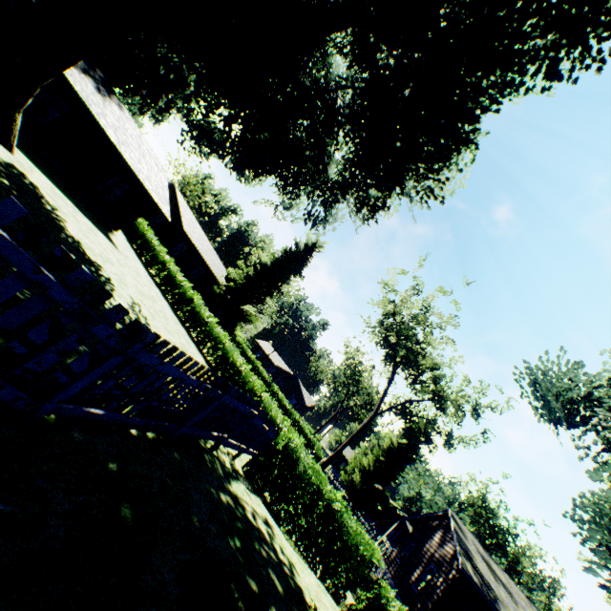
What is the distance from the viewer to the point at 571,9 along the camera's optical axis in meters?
6.74

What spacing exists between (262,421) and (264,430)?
3.19 feet

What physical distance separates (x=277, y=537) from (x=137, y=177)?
2124 cm

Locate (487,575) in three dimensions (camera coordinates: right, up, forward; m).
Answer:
(9.31, -13.80, 15.63)

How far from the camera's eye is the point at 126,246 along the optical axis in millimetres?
22141

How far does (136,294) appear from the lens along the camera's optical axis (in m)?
14.9

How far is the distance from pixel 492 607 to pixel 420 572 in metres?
5.07

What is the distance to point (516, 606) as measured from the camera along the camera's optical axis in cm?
1542

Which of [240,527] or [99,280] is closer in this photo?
[240,527]

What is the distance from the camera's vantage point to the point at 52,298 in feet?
7.51

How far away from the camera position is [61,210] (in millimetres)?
12898

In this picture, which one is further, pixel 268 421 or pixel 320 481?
pixel 320 481

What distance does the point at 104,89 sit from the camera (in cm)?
1947

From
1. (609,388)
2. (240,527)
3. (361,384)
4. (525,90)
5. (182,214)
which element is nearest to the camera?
(240,527)

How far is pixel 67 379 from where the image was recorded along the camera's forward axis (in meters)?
2.58

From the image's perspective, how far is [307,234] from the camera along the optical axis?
145ft

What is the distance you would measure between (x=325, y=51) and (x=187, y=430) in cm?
1997

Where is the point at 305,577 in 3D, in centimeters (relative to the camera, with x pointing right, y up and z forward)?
(-1, -524, 589)

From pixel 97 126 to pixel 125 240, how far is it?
8.34 metres

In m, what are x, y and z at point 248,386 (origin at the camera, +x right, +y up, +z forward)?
(-3.62, -5.14, 19.47)

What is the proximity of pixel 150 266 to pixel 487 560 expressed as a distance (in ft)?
97.3

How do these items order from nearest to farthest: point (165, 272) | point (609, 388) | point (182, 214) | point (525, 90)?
point (525, 90), point (609, 388), point (165, 272), point (182, 214)

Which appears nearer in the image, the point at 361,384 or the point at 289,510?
the point at 289,510
